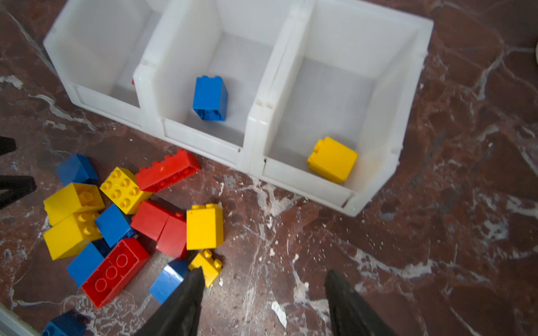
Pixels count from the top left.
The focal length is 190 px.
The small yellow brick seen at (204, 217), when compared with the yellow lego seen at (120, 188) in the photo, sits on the right.
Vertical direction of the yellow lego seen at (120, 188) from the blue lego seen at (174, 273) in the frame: up
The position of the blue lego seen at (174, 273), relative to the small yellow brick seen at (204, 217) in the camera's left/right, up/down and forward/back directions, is 0.029 m left, 0.053 m down and 0.008 m back.
